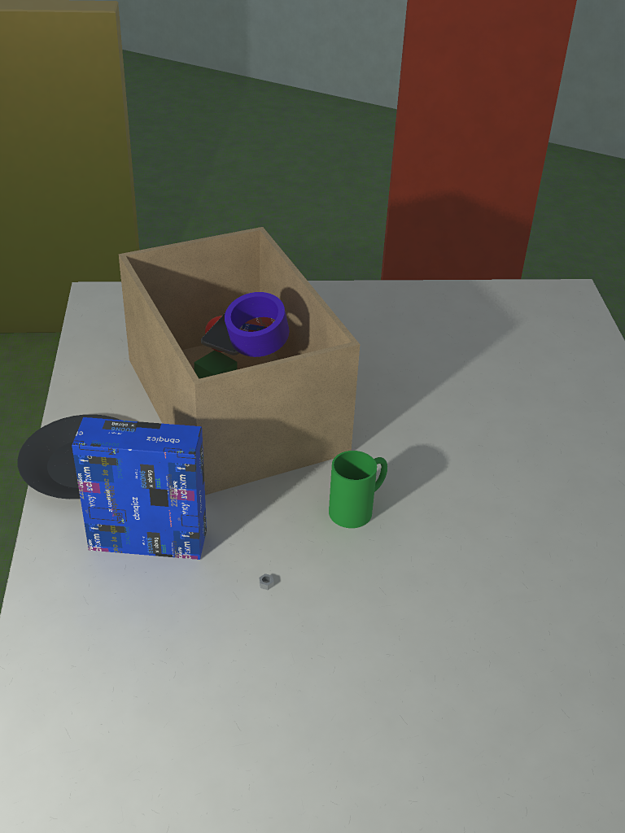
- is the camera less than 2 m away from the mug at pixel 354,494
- yep
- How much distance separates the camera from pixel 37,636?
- about 1.31 m
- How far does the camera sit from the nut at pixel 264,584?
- about 1.38 m
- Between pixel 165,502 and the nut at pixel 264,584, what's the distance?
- about 0.18 m
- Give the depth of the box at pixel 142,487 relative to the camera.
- about 1.34 m
